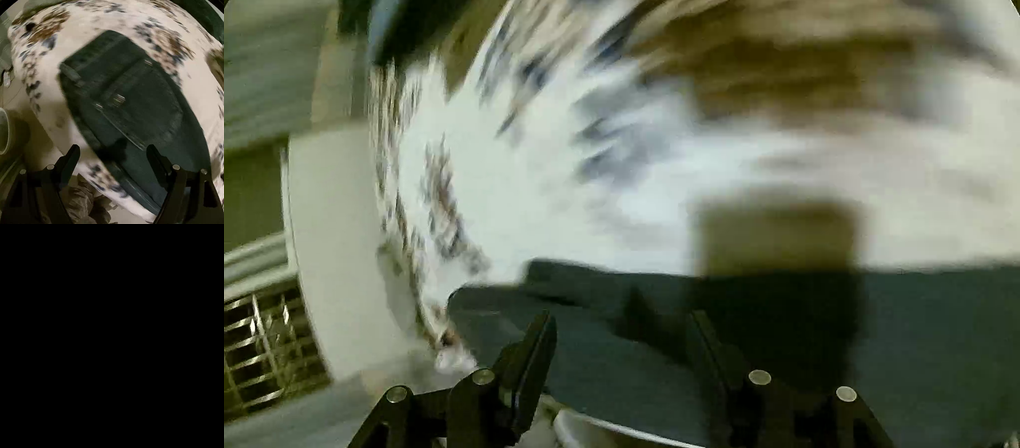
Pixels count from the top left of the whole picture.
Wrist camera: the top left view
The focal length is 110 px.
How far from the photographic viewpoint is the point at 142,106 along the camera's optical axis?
0.513ft

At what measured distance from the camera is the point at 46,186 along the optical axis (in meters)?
0.044

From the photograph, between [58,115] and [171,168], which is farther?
[58,115]

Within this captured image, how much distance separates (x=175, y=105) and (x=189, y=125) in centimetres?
5.0

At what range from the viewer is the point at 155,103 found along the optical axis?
0.157 m

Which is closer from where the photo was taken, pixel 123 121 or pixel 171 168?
pixel 171 168

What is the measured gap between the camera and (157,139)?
0.152 meters

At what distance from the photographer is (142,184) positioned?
145 mm

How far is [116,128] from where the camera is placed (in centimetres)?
15.4

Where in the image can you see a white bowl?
(0, 131)

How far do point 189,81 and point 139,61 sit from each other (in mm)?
132

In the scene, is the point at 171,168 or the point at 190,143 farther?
the point at 190,143

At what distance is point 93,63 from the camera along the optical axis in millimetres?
160

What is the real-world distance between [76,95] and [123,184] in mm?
169

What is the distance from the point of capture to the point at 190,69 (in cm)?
19.5

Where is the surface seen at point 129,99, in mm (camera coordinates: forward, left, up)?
(156, -26, 19)

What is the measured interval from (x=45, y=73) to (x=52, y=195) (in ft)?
0.701

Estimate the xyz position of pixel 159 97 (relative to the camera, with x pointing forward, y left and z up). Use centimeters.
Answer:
(15.9, -7.8, 2.5)

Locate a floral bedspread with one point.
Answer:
[94,22]
